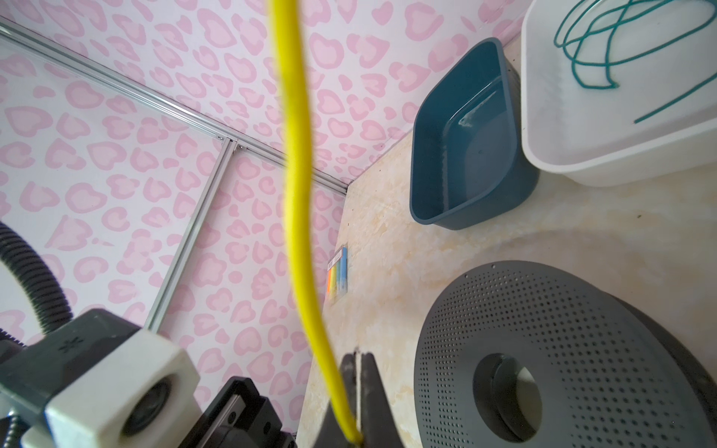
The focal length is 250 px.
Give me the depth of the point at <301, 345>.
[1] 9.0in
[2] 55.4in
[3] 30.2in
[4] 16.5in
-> 3
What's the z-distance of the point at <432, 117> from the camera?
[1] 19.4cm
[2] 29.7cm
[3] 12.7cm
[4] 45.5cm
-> 4
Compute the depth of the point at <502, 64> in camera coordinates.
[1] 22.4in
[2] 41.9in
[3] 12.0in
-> 3
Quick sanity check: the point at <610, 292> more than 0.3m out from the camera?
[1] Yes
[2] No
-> 2
